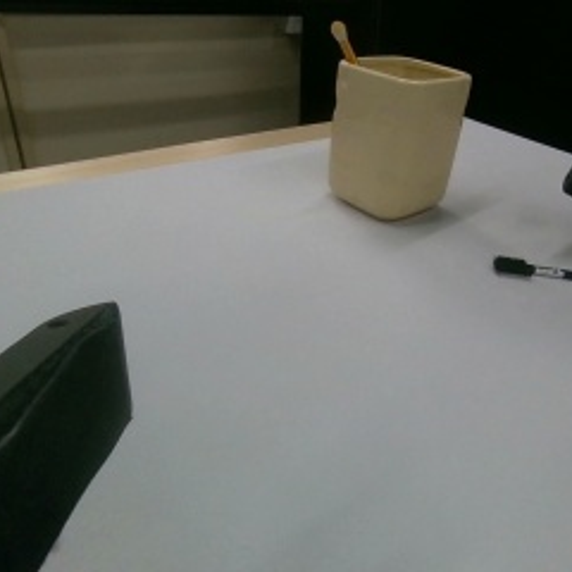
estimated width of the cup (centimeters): 9.8
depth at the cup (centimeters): 35.9
